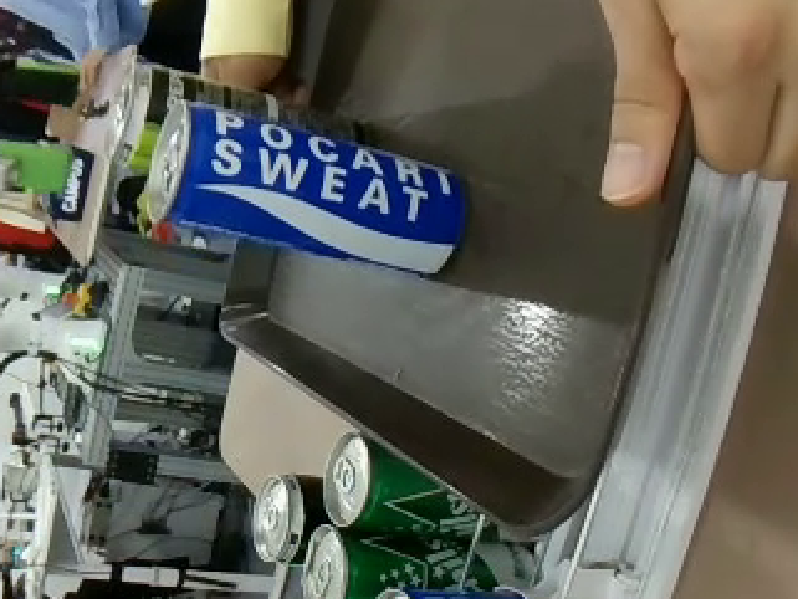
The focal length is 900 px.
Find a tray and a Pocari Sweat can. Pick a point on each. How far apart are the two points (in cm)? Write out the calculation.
Tray: at (518, 339), depth ≈ 38.2 cm
Pocari Sweat can: at (309, 187), depth ≈ 38.7 cm
Offset in the image plane ≈ 11.3 cm
Depth offset = 38.7 − 38.2 = 0.5 cm
Total distance = √(offset in the image plane² + depth offset²) = √(11.3² + 0.5²) = 11.3 cm
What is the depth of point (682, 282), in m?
0.455
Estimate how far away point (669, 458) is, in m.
0.450
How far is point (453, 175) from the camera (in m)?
0.422
